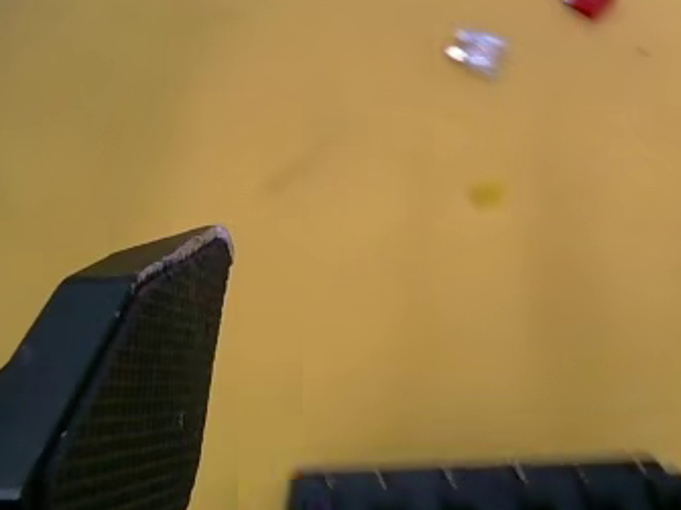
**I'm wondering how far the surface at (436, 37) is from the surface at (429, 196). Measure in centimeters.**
7.2

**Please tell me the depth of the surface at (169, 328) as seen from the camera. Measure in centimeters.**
8.4

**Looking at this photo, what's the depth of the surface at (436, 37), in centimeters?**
29.0

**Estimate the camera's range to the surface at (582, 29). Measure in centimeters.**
29.6

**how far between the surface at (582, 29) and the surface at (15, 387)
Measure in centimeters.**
27.5

